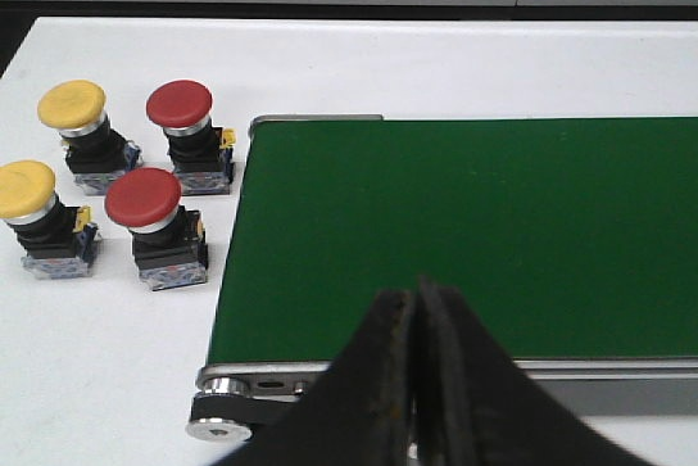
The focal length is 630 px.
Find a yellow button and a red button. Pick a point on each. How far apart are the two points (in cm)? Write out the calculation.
Yellow button: at (72, 104), depth ≈ 37.1 cm
Red button: at (181, 103), depth ≈ 37.3 cm
Gap in the image plane ≈ 6.2 cm
Depth gap = 37.3 − 37.1 = 0.2 cm
Straight-line distance = √(gap in the image plane² + depth gap²) = √(6.2² + 0.2²) = 6.2 cm
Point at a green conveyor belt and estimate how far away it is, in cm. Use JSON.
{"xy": [597, 238], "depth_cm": 32.2}
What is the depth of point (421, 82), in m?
0.493
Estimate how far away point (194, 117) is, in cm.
36.9
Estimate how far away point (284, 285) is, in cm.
30.4
